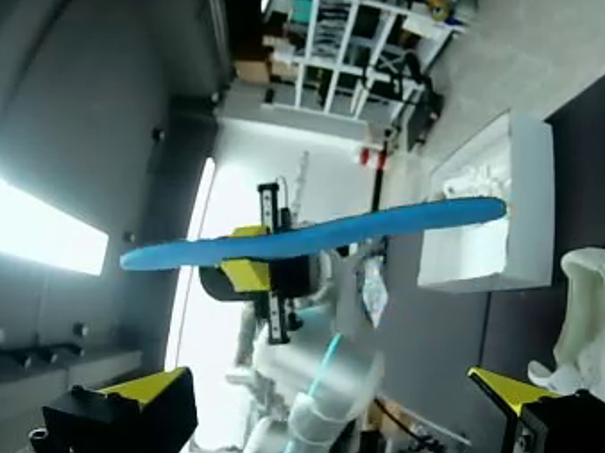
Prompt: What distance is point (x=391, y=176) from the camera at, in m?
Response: 4.95

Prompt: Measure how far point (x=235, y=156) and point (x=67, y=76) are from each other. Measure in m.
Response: 2.80

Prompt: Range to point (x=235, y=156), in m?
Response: 5.25

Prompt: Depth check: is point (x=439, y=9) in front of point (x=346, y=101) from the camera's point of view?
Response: yes

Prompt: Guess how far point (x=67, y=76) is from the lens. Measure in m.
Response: 2.74

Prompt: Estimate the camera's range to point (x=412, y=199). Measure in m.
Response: 3.91

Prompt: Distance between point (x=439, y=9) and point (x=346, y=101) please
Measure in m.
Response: 2.53

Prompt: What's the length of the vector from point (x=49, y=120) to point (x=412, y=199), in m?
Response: 3.66

